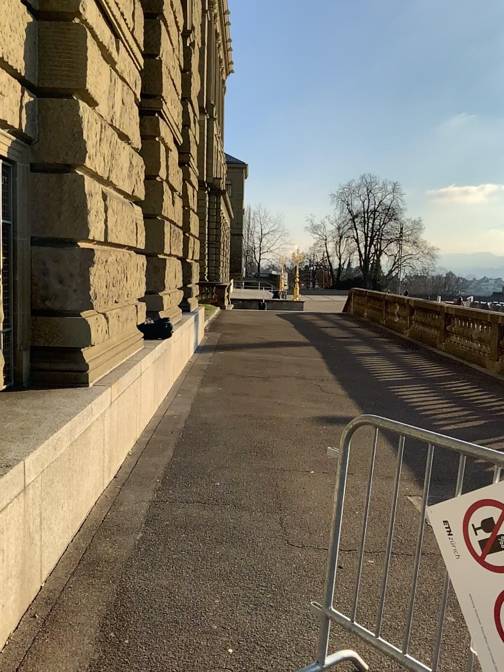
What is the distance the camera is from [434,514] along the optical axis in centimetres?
214

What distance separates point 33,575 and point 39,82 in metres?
3.17

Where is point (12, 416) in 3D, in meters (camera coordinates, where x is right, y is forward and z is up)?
(-1.18, 3.21, -0.39)

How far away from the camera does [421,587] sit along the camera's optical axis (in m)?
3.33

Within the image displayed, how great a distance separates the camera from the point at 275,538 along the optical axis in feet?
12.6

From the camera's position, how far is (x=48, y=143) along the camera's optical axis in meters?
4.51

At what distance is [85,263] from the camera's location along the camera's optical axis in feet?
15.3

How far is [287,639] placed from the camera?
113 inches

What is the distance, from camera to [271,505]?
171 inches

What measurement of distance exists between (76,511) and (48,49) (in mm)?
3050

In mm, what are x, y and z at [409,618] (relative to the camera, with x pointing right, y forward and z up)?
(749, 3101, -1341)

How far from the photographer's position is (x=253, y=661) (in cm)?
271

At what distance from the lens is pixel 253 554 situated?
3650 mm

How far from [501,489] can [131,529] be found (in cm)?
251

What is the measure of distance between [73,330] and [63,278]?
0.38 meters

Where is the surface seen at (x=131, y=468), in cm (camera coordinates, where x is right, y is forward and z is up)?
(-91, 494, -100)
